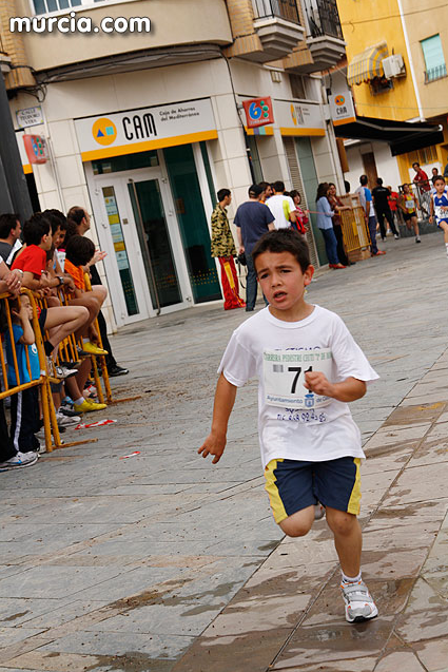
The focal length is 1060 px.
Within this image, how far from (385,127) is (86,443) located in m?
29.5

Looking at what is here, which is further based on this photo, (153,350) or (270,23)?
(270,23)

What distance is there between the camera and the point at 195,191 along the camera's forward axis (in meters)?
21.7

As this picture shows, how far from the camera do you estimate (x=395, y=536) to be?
425 centimetres

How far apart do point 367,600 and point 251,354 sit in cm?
93

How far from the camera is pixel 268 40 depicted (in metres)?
21.8

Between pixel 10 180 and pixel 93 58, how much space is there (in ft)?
27.6

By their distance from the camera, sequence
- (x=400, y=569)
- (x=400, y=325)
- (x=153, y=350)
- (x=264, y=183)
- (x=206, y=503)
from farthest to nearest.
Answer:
(x=264, y=183) → (x=153, y=350) → (x=400, y=325) → (x=206, y=503) → (x=400, y=569)

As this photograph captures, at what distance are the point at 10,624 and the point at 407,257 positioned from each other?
19.4 meters

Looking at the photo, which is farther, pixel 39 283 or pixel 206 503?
pixel 39 283

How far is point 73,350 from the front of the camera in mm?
9289

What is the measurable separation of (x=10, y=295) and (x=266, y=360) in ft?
14.7

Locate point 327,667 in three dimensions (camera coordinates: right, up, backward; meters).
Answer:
(0.31, -1.01, -3.22)

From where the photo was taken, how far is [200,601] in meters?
3.99

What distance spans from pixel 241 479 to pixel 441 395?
1.77 m

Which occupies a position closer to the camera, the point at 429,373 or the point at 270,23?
the point at 429,373

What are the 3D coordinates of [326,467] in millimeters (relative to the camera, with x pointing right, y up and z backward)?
(347, -447, -3582)

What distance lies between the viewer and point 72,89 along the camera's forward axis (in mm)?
20123

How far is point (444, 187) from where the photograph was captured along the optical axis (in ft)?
63.9

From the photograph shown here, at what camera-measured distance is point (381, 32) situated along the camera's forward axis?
4759cm

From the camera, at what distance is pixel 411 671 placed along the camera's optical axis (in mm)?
3030

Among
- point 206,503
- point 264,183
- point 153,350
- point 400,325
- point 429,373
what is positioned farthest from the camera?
point 264,183

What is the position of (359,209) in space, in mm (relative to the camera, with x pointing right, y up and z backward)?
(3420, 3181, -26577)
